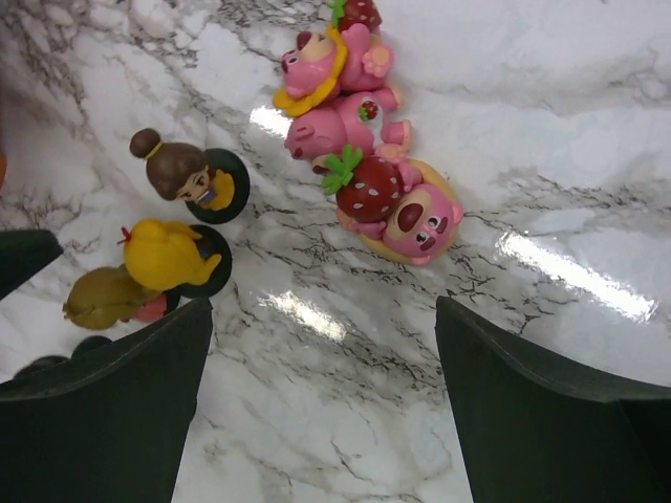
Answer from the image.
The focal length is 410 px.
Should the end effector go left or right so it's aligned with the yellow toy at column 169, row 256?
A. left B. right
A
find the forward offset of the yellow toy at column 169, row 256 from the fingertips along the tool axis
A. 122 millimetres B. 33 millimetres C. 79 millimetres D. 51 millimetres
D
